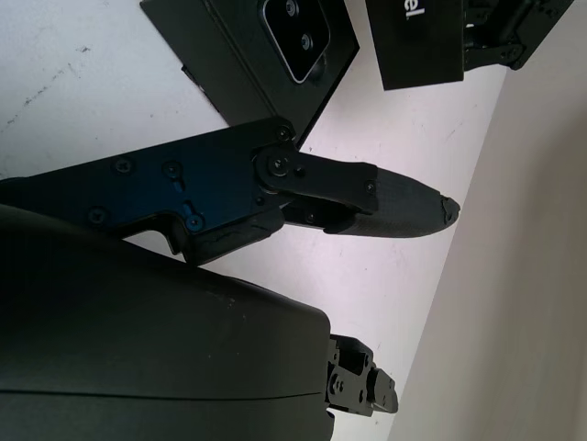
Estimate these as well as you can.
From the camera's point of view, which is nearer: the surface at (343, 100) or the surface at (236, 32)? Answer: That's the surface at (236, 32).
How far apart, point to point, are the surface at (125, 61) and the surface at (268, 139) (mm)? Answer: Estimated: 93 millimeters.
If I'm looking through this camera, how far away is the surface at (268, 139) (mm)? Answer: Close to 88 millimeters.
